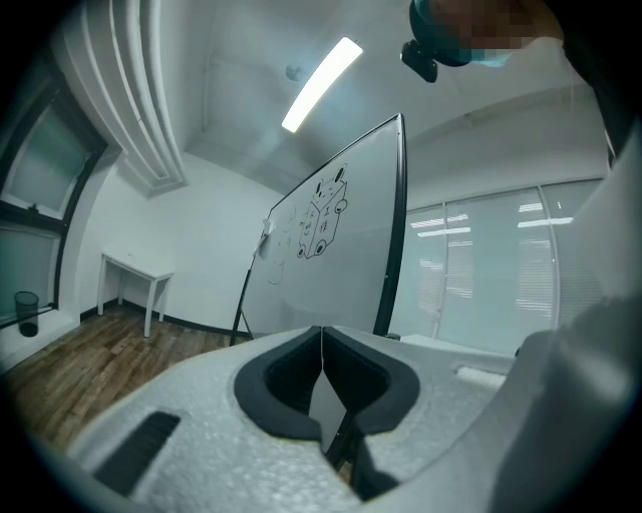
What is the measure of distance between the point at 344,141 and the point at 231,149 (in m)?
2.023

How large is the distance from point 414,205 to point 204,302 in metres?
3.359

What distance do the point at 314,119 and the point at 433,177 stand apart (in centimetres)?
197.8

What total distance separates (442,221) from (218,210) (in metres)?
3.111

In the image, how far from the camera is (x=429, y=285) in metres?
1.473

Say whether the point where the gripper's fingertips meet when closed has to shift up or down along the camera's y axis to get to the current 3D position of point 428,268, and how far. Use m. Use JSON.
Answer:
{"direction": "down", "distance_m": 0.107}

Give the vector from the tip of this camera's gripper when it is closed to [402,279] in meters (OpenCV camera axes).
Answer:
(1.011, 0.259, 1.641)

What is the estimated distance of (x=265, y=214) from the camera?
2.435 metres

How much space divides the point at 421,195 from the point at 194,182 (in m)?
3.396

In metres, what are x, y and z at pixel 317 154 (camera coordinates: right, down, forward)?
(-0.073, -1.947, 2.651)

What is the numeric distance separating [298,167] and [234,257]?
7.111 feet

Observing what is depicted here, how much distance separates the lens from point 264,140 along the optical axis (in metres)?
2.349

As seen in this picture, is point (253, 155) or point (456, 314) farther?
point (253, 155)

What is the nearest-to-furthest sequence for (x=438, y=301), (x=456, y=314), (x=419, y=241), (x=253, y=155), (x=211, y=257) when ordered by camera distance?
(x=456, y=314) → (x=438, y=301) → (x=419, y=241) → (x=211, y=257) → (x=253, y=155)

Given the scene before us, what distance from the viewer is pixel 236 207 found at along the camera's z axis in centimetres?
218.3

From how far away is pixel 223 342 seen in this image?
174.3 cm

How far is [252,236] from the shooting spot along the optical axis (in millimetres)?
2310

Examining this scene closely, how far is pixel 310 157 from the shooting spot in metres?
2.763

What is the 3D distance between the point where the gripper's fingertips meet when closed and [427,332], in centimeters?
183.8

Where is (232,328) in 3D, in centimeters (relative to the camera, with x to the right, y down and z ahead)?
(-141.2, 117.8, 206.7)

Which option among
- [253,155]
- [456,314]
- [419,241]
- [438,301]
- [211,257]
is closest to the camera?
[456,314]

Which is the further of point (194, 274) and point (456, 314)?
point (194, 274)

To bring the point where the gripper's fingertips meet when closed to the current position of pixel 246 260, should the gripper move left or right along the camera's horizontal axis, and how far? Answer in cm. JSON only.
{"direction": "left", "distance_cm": 118.8}

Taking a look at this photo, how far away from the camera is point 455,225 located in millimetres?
1391

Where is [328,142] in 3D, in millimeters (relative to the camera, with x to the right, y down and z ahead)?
(128, -1963, 2310)

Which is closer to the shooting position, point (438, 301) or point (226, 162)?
point (438, 301)

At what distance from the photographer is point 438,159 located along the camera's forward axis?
5.500ft
